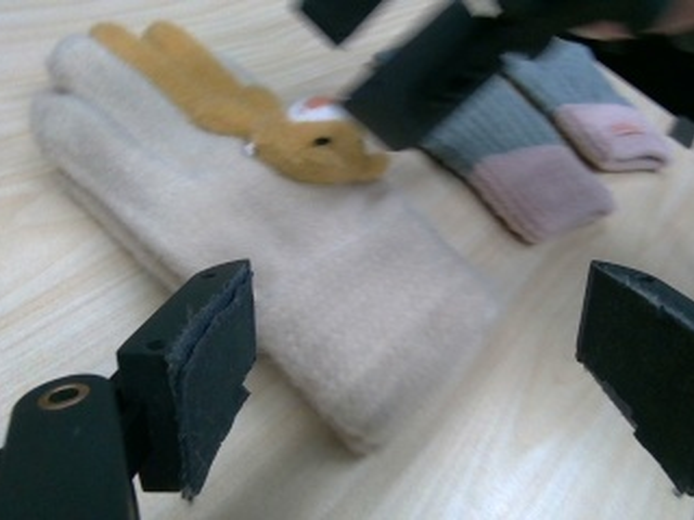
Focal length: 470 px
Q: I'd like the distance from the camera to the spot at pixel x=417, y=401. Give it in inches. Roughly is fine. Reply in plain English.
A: The range from the camera to the spot at pixel x=417, y=401 is 6 in.
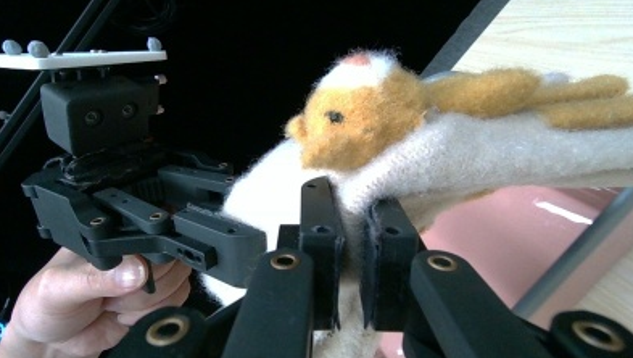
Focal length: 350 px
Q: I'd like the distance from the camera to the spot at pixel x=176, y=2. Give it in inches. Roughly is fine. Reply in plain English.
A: The range from the camera to the spot at pixel x=176, y=2 is 30 in.
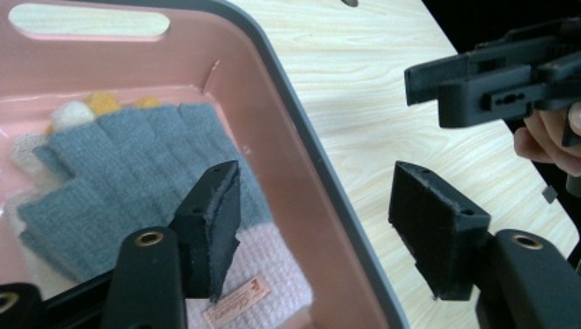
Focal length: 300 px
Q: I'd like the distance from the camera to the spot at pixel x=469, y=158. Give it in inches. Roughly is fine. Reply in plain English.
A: The range from the camera to the spot at pixel x=469, y=158 is 17 in.
